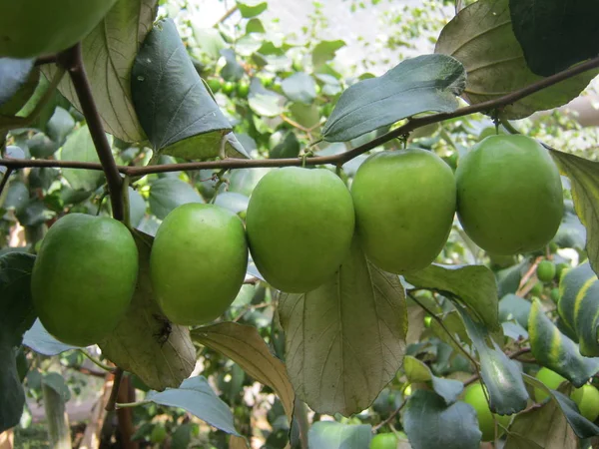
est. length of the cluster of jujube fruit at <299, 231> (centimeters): 20
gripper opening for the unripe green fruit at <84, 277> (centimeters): 4
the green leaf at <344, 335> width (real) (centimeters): 6
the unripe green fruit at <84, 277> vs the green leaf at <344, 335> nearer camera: unripe green fruit
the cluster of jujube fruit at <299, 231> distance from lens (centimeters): 29
